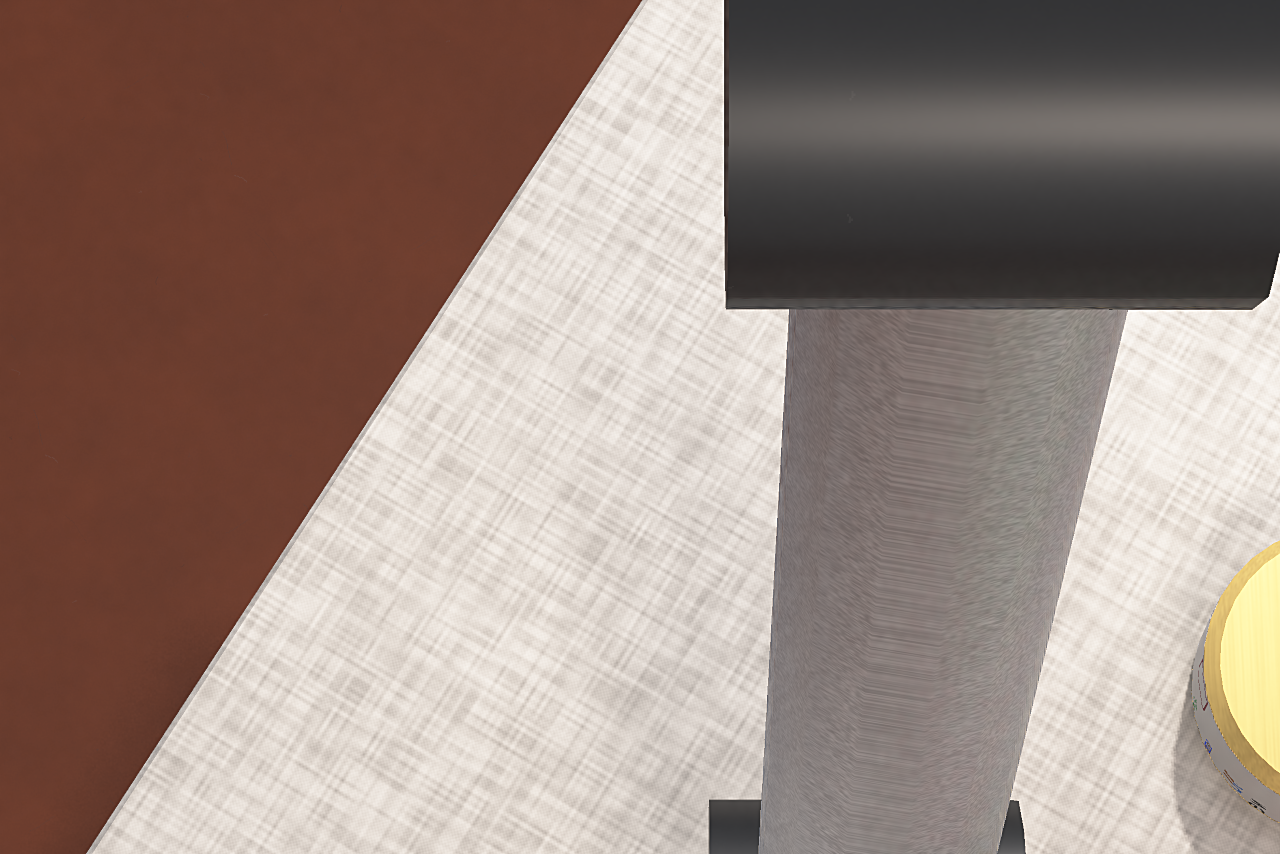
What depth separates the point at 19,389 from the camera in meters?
1.941

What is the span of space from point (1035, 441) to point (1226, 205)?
0.323 ft

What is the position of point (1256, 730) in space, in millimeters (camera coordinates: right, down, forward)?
(171, 84, 1048)

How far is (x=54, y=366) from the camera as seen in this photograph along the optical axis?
1.945m

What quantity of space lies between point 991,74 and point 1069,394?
10.2cm

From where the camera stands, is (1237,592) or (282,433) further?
(282,433)

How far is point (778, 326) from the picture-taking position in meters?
1.124

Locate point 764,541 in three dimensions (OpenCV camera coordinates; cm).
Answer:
(3.6, 3.3, 110.3)

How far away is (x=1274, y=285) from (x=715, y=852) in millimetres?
292

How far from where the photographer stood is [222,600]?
1.905 meters

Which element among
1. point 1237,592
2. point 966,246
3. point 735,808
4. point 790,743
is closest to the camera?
point 966,246

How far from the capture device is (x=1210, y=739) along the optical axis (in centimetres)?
106.8

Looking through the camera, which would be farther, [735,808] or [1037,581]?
[735,808]

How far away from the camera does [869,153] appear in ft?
1.731

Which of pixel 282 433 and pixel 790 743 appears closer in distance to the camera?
pixel 790 743

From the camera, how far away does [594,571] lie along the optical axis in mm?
1101

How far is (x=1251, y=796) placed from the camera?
1065mm

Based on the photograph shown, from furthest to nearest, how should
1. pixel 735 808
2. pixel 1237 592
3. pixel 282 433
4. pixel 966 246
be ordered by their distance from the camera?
pixel 282 433 > pixel 1237 592 > pixel 735 808 > pixel 966 246

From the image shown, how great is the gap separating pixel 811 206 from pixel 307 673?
0.582 metres

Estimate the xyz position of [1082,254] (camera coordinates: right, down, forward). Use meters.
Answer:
(0.063, -0.025, 0.539)

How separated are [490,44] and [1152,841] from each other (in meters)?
1.004

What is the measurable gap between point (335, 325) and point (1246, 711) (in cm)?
96.6

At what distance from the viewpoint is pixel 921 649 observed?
0.702 meters
